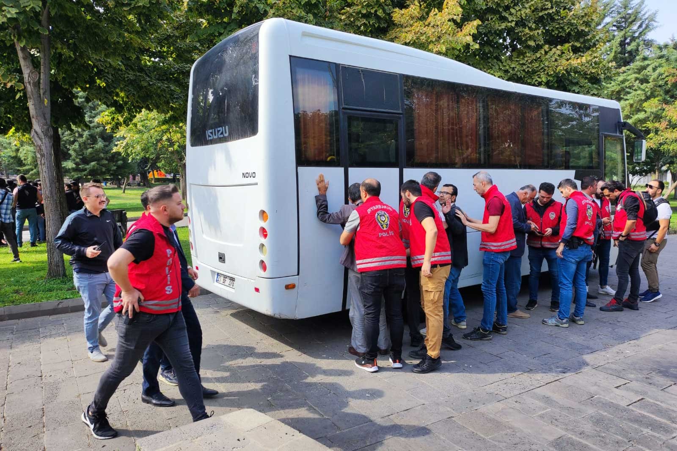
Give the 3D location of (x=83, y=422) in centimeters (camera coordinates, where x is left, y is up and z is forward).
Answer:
(212, -163, 395)

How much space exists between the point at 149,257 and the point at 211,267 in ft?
9.48

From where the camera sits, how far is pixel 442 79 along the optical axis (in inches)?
258

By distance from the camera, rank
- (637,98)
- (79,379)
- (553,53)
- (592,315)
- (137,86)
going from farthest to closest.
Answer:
1. (637,98)
2. (553,53)
3. (137,86)
4. (592,315)
5. (79,379)

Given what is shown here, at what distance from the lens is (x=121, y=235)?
5.51 m

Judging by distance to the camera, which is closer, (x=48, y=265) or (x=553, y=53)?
(x=48, y=265)

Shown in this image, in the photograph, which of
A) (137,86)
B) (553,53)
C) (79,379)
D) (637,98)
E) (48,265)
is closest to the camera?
(79,379)

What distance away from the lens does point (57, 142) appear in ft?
38.7

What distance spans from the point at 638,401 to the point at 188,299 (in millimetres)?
4221

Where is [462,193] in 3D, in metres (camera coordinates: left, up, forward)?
(-1.79, 0.46, 6.86)

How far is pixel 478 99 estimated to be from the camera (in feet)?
23.0

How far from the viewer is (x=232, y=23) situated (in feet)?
36.8

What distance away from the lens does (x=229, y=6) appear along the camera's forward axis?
36.6 feet

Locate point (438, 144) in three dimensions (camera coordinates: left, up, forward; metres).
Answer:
(-1.38, 1.11, 6.52)

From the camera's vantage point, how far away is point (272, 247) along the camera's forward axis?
5.14 meters

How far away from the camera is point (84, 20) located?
25.8 ft

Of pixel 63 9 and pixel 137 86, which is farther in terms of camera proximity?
pixel 137 86

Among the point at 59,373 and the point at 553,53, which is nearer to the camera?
the point at 59,373

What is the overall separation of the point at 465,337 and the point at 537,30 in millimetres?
12706

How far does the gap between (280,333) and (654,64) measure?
32.3m

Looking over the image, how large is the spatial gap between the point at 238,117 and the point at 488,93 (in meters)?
3.87

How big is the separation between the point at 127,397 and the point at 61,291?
4446mm

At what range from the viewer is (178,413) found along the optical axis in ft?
13.5
